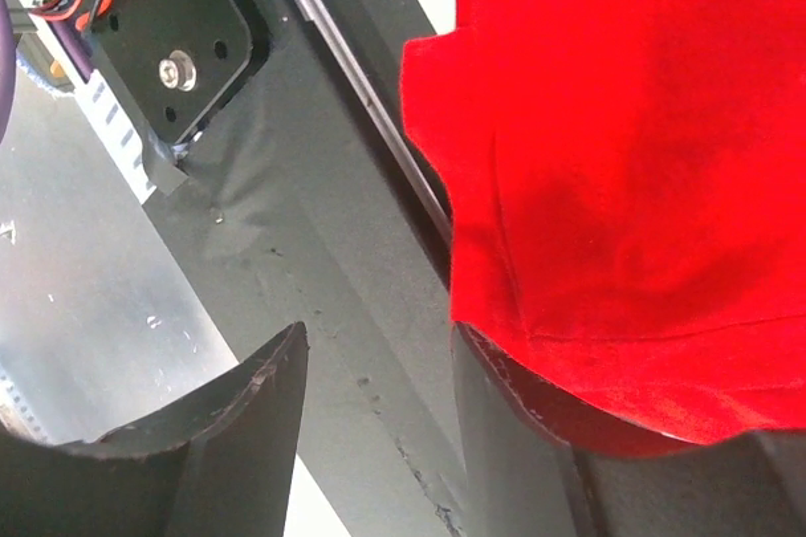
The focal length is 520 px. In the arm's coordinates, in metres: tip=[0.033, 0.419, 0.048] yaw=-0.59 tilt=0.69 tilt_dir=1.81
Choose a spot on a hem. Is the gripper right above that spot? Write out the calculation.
Hem: pixel (647, 363)
Where the gripper would land: (432, 289)
Error right in the picture ~ 0.068 m
Error up in the picture ~ 0.000 m
Picture right, in the arm's axes = (cos(yaw), sin(yaw)) = (cos(-0.59), sin(-0.59)) = (0.831, -0.556)
Picture up, in the arm's axes = (-sin(yaw), cos(yaw)) = (0.556, 0.831)
Move = error right * picture right + error up * picture up = 0.068 * (0.831, -0.556) + 0.000 * (0.556, 0.831) = (0.057, -0.038) m
New position = tip + move = (0.033, 0.419) + (0.057, -0.038) = (0.090, 0.381) m
Length of the move = sqrt(0.057**2 + (-0.038)**2) = 0.069 m
Lined up (within 0.02 m)? 0.069 >= 0.02, so no
